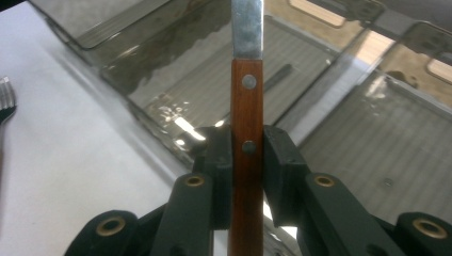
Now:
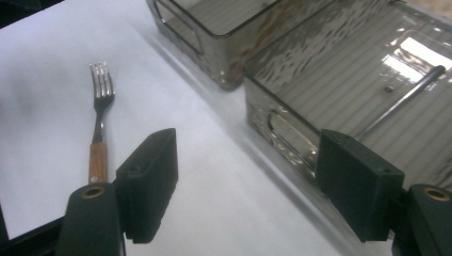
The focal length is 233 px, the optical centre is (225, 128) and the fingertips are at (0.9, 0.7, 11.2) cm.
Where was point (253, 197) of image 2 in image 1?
[130, 180]
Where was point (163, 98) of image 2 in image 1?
[63, 106]
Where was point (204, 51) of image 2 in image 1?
[90, 63]
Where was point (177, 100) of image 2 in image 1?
[75, 107]
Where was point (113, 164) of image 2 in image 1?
[9, 167]
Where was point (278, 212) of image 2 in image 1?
[150, 189]
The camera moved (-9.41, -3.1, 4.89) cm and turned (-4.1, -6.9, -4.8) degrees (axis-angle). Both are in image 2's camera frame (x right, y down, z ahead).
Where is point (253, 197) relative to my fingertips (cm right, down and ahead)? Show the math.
In image 1: (130, 180)
Lens distortion: small
Corrected for the turn = (130, 180) rotated by (4.1, 6.9, 4.8) degrees = (159, 154)
Disparity in x = 159 - 253 = -94 px
Pixels from centre = 159 - 225 = -66 px
Depth = (focal length * move right - pixels from centre * move ahead) / disparity = (233 * (-9.41) - (-66) * 4.89) / (-94) = (-2192.53 - (-322.74)) / (-94) = -1869.79 / (-94) = 19.9 cm
Right of the camera = (x - centre x) * depth / focal length = (253 - 225) * 19.9 / 233 = 2.4 cm
Down from the camera = (y - centre y) * depth / focal length = (197 - 128) * 19.9 / 233 = 5.9 cm
From the fingertips = (right, down, depth) - fingertips = (2.4, 5.9, 19.9) - (0.9, 0.7, 11.2) = (1.5, 5.2, 8.7) cm
Is that point where the fingertips would close? no
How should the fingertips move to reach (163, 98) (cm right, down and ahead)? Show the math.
In image 1: (63, 106)
Lens distortion: small
Corrected for the turn = (63, 106) rotated by (4.1, 6.9, 4.8) degrees = (103, 80)
Disparity in x = 103 - 163 = -60 px
Pixels from centre = 103 - 225 = -122 px
Depth = (focal length * move right - pixels from centre * move ahead) / disparity = (233 * (-9.41) - (-122) * 4.89) / (-60) = (-2192.53 - (-596.58)) / (-60) = -1595.95 / (-60) = 26.6 cm
Right of the camera = (x - centre x) * depth / focal length = (163 - 225) * 26.6 / 233 = -7.1 cm
Down from the camera = (y - centre y) * depth / focal length = (98 - 128) * 26.6 / 233 = -3.4 cm
From the fingertips = (right, down, depth) - fingertips = (-7.1, -3.4, 26.6) - (0.9, 0.7, 11.2) = (-8.0, -4.1, 15.4) cm
Is that point where the fingertips would close? no
